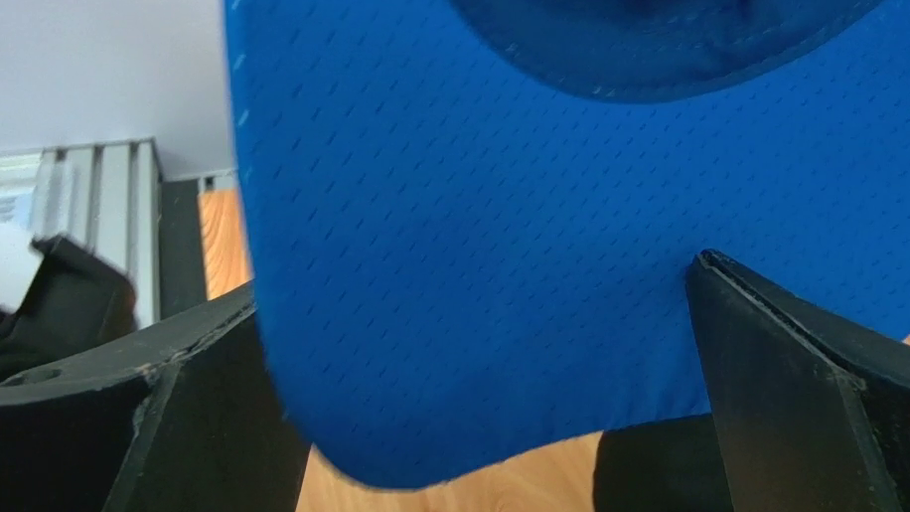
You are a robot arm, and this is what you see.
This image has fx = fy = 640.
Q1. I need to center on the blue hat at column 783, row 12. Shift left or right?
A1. right

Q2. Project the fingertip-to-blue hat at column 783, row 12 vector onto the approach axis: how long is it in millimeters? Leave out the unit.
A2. 29

